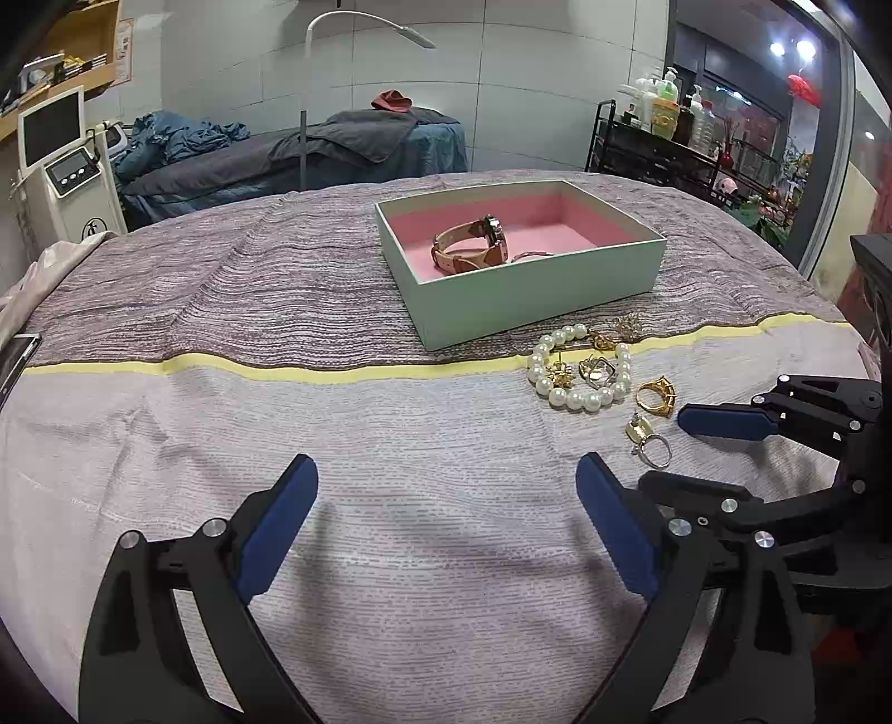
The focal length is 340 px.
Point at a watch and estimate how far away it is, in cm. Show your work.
Location: (488, 227)
Opposite edges: (433, 260), (504, 236)
Apparent span = sqrt((504 - 433)^2 + (260 - 236)^2) = 75 px
True span: about 5.9 cm
Depth = focal length * true span / apparent span = 340 * 5.9 / 75 = 26.7 cm
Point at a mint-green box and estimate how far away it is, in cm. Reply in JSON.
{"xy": [546, 214], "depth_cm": 33.1}
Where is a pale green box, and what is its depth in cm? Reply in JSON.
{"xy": [460, 307], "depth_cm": 19.2}
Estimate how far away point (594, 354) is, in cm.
20.0
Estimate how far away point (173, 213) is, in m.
0.971
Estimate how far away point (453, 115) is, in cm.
118.3
